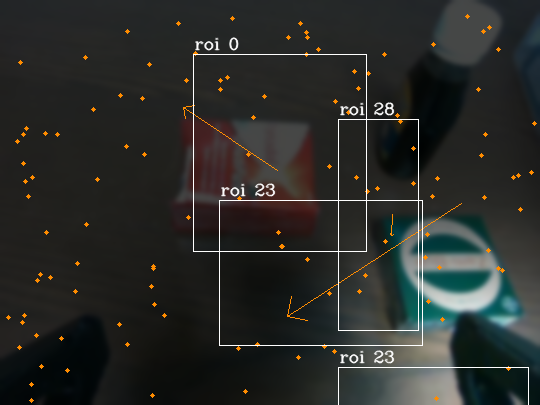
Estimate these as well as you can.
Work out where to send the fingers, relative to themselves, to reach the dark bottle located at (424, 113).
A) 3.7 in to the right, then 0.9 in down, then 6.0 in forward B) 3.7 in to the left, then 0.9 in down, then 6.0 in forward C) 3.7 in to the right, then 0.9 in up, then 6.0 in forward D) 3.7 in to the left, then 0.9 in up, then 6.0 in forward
C)
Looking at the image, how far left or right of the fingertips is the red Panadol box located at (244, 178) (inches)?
0.6 in to the left
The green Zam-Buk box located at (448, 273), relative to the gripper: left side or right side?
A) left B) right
B)
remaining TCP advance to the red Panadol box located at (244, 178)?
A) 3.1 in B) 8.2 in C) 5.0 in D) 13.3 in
C)
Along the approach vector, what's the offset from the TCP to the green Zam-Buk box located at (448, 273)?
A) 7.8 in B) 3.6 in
B)
